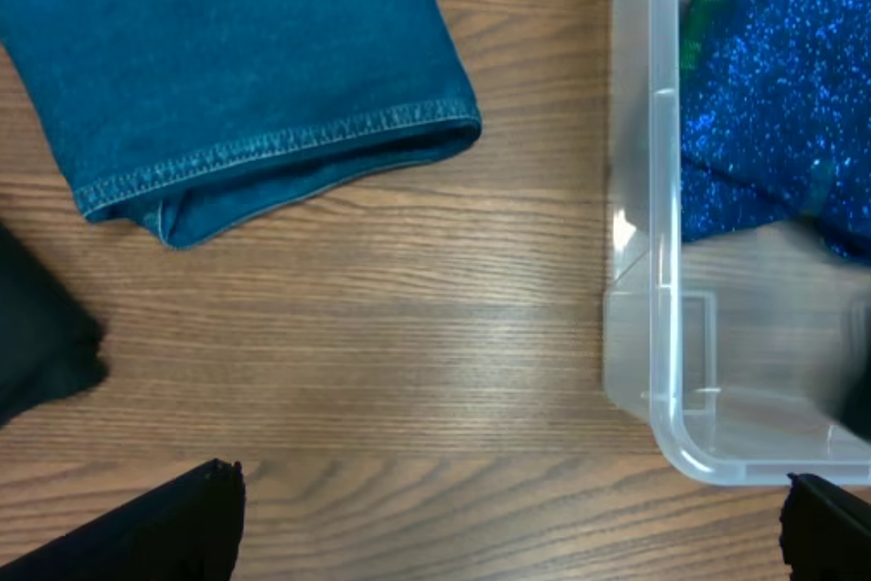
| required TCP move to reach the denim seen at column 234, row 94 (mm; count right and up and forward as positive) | [-142, 39, 231] |
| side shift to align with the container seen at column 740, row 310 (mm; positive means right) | 148 |
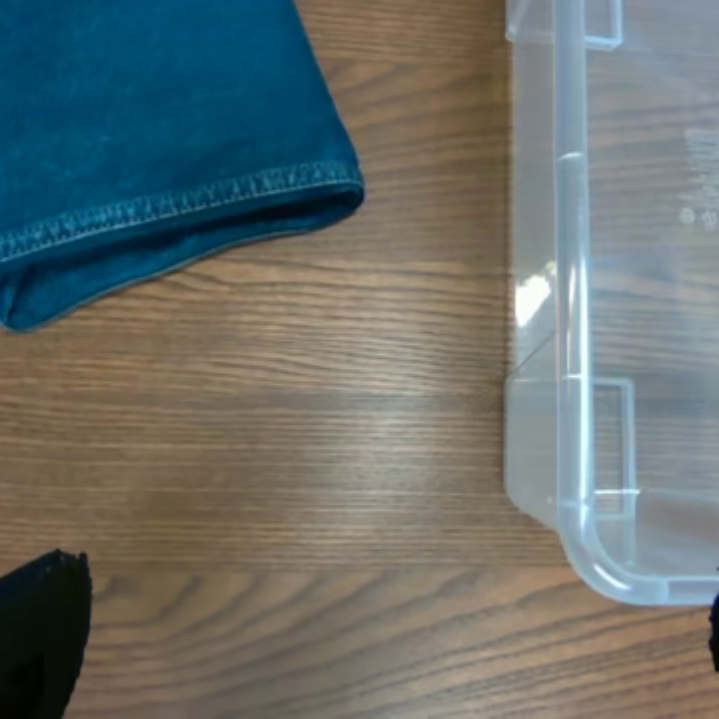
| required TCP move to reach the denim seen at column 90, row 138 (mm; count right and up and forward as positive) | [-139, 34, 234] |
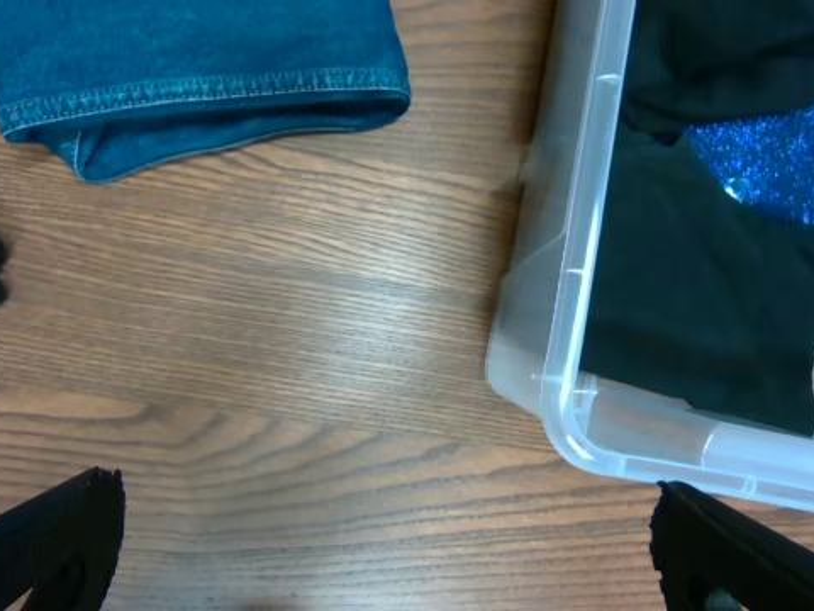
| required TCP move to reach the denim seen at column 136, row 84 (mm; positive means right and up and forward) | [-125, 52, 224] |
